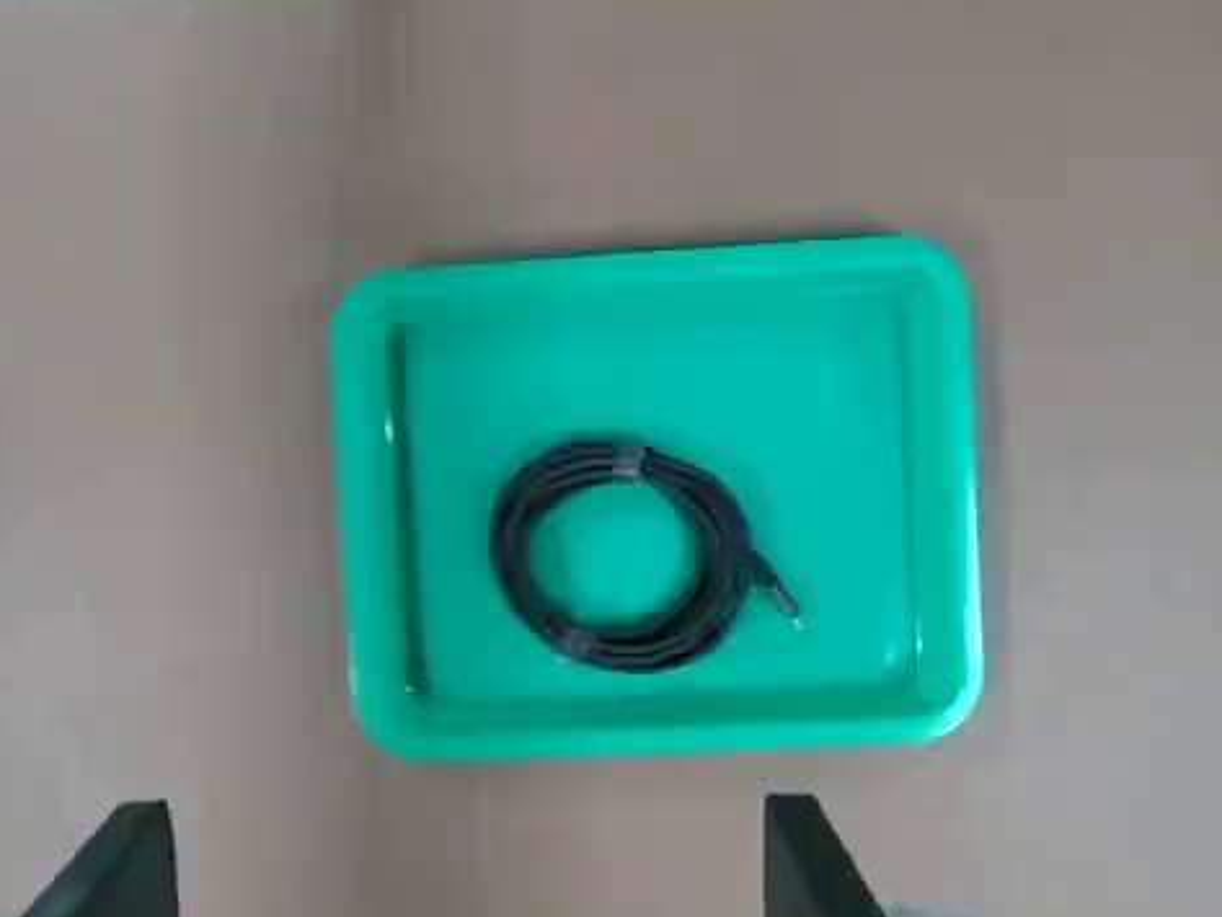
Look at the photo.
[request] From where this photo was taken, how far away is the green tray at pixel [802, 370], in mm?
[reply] The camera sees the green tray at pixel [802, 370] at a depth of 547 millimetres.
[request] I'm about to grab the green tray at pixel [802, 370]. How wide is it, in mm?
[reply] From the image, the width of the green tray at pixel [802, 370] is estimated at 339 millimetres.
